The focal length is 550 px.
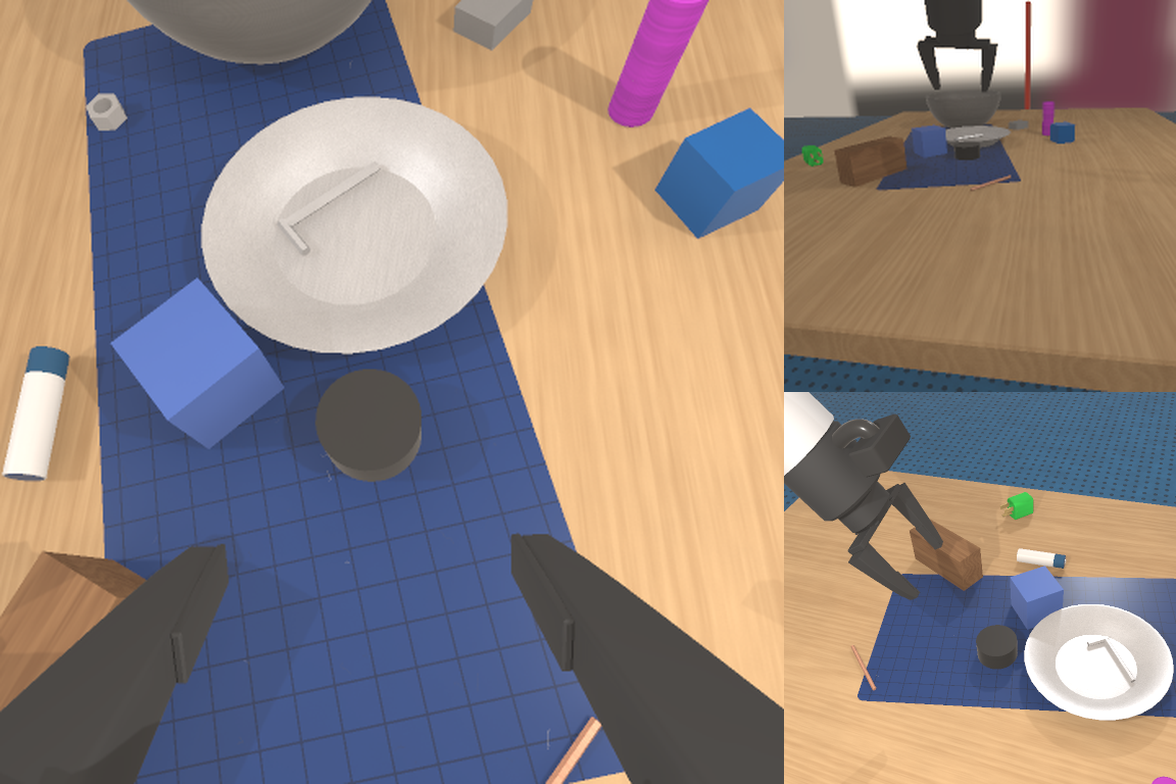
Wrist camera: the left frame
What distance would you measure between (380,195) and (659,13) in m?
0.149

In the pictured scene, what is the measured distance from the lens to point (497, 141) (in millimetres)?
317

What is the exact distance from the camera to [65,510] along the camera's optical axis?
0.835ft

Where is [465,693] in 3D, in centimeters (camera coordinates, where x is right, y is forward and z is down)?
(2.9, 22.2, 12.0)

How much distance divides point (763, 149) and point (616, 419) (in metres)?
0.139

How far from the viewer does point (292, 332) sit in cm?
26.1

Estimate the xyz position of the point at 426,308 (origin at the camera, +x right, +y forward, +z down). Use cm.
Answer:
(1.6, 26.6, -4.0)

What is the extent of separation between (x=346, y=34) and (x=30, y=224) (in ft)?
0.758

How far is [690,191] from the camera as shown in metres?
0.280

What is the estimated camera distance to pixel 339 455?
0.234m

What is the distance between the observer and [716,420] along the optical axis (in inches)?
10.11

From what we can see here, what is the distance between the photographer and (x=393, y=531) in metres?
0.245

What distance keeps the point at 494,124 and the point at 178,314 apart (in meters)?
0.211

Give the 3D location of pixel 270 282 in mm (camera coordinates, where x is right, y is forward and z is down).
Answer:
(-64, 282, -57)

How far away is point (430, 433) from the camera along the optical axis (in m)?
0.260

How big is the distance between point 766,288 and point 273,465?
250mm

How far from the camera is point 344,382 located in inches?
9.66
